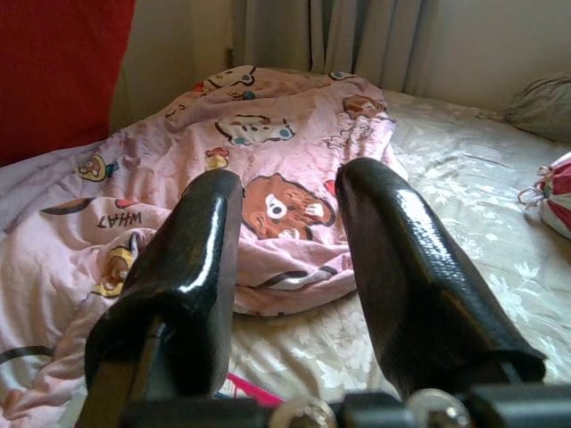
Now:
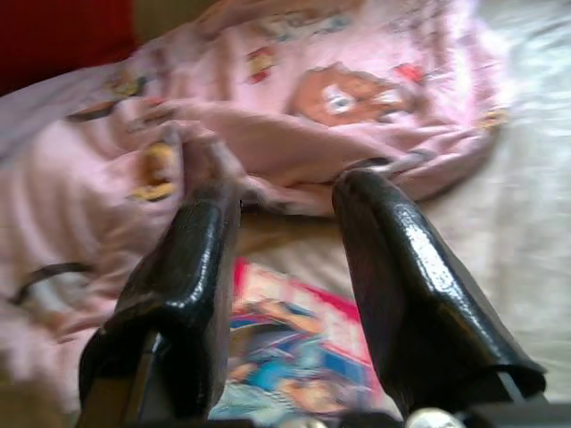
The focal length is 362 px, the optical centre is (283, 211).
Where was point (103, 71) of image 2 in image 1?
[76, 154]
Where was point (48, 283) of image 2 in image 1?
[10, 364]
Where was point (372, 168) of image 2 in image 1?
[288, 280]
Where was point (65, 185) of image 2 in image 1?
[36, 277]
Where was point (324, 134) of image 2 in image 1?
[254, 249]
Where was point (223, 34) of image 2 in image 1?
[188, 130]
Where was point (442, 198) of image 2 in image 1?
[342, 303]
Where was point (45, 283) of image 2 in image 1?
[6, 364]
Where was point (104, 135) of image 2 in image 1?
[74, 229]
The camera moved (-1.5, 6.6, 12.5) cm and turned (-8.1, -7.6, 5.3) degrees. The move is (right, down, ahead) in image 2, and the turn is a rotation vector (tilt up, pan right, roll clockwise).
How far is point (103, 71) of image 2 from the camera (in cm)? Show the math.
Match in image 1: (76, 154)
Lens distortion: small
Without the rotation = (76, 154) rotated by (8.1, 7.6, -5.3) degrees = (124, 122)
Shift in y = 122 - 71 = 51 px
Pixels from centre = 122 - 211 = -89 px
Depth = (focal length × move down - pixels from centre × move ahead) / shift = (362 × 6.6 - (-89) × 12.5) / 51 = (2389.2 - (-1112.5)) / 51 = 3501.7 / 51 = 68.7 cm
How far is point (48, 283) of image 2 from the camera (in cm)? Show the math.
Match in image 1: (10, 364)
Lens distortion: small
Without the rotation = (10, 364) rotated by (8.1, 7.6, -5.3) degrees = (100, 316)
Shift in x = 100 - 48 = 52 px
Pixels from centre = 100 - 283 = -183 px
Depth = (focal length × move right - pixels from centre × move ahead) / shift = (362 × (-1.5) - (-183) × 12.5) / 52 = (-543 - (-2287.5)) / 52 = 1744.5 / 52 = 33.5 cm
